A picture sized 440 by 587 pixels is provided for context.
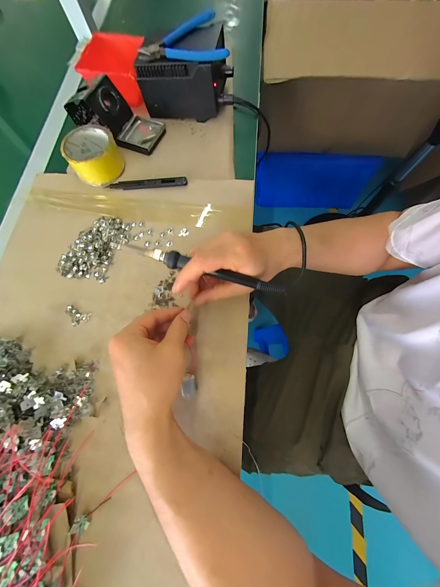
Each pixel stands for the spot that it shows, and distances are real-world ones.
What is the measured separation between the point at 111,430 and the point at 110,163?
41.3 centimetres

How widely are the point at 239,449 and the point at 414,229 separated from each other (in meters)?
0.355

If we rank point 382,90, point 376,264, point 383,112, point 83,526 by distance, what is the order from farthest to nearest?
point 383,112 → point 382,90 → point 376,264 → point 83,526

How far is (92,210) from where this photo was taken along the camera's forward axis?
37.6 cm

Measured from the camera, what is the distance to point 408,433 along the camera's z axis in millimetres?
244

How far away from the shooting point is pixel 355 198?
3.700 ft

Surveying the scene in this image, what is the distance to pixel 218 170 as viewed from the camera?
389 millimetres

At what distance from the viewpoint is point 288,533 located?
225mm

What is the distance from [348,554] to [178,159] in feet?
4.365

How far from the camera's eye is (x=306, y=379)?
409 millimetres

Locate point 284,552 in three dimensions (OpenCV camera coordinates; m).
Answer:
(0.063, 0.251, 0.210)

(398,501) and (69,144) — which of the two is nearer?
(398,501)

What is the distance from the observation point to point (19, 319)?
32.1cm

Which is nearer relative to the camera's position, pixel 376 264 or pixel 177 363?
pixel 177 363

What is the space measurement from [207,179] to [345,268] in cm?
28.5

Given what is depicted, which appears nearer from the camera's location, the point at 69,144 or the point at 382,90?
the point at 69,144

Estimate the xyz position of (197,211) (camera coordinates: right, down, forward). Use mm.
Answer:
(-39, -140, 367)

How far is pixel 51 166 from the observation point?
40.4 cm

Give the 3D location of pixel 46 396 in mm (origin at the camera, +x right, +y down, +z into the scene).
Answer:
(-226, 134, 282)

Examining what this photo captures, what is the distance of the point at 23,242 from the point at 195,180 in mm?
307

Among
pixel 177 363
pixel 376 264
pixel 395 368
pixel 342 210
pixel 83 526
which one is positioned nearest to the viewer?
pixel 177 363

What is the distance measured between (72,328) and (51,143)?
36.0cm

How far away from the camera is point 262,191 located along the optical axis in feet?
3.889
